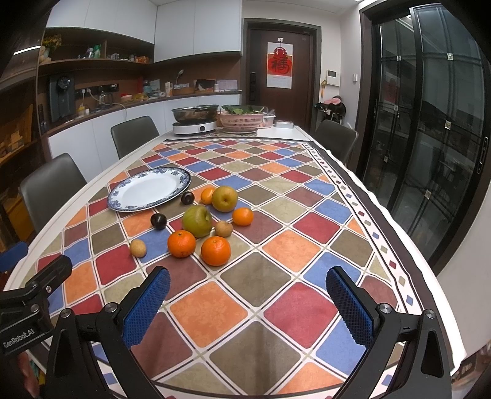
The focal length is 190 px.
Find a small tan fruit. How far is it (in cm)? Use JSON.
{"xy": [137, 247], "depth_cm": 24.0}
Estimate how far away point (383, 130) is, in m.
1.34
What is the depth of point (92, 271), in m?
0.21
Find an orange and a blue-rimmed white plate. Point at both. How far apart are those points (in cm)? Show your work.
Orange: pixel (215, 248), depth ~ 23.5 cm
Blue-rimmed white plate: pixel (149, 189), depth ~ 41.5 cm
Offset across the image ~ 22.4 cm
Depth offset = 41.5 - 23.5 = 18.0 cm
Total distance = sqrt(offset across the image**2 + depth offset**2) = sqrt(22.4**2 + 18.0**2) = 28.7 cm
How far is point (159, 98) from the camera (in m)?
1.66
